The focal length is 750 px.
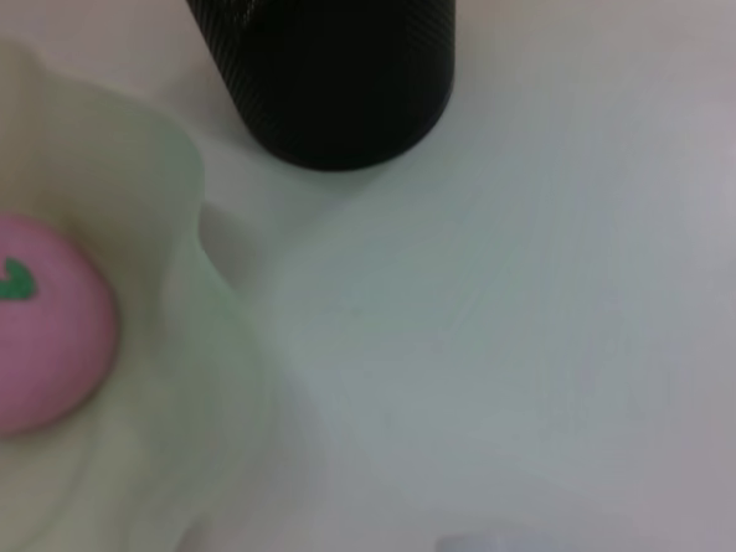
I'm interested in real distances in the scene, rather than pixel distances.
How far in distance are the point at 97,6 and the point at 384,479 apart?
0.210 metres

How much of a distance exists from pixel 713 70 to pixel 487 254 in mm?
100

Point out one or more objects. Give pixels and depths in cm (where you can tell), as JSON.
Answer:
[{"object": "black mesh pen holder", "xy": [334, 67]}, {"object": "pale green fruit plate", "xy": [153, 197], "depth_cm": 21.4}, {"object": "pink peach", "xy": [24, 328], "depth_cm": 20.4}]

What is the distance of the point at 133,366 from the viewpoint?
230mm

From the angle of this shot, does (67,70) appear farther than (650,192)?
Yes

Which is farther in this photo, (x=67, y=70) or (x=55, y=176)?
(x=67, y=70)

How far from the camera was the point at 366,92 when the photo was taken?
0.220m

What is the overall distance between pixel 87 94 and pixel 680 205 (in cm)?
17.9

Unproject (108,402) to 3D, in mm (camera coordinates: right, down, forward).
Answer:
(-78, 38, 227)

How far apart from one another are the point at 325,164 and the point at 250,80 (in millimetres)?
43

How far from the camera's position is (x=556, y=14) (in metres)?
0.271

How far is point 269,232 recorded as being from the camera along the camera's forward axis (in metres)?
0.250

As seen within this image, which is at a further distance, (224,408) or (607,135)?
(607,135)

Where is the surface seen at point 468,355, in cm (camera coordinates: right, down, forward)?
(3.0, 2.4, 22.7)

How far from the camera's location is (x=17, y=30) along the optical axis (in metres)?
0.292

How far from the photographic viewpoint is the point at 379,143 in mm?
244

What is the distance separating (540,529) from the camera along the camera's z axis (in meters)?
0.208

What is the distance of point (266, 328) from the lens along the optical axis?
237mm
